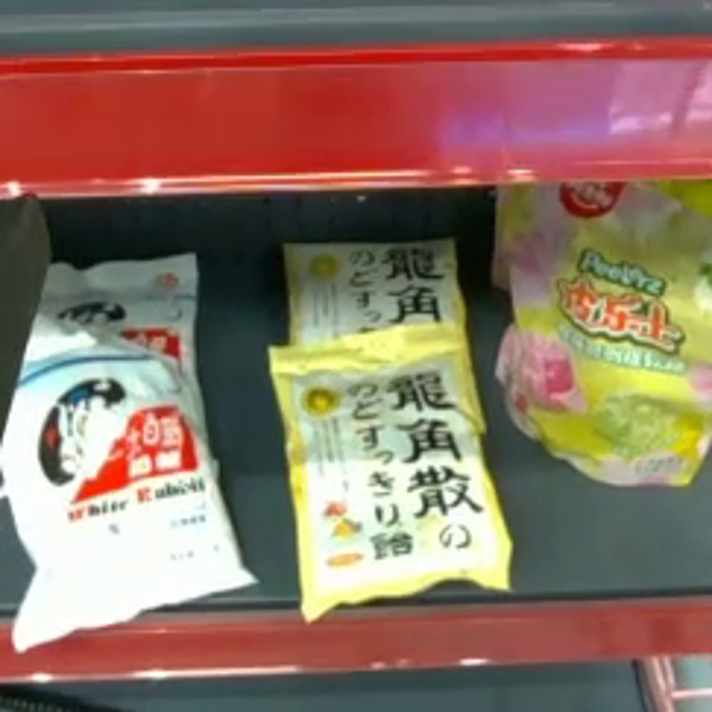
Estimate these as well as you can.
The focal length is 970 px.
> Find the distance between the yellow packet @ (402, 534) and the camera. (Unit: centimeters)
Approximately 55.2 cm.
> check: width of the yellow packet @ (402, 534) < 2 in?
no
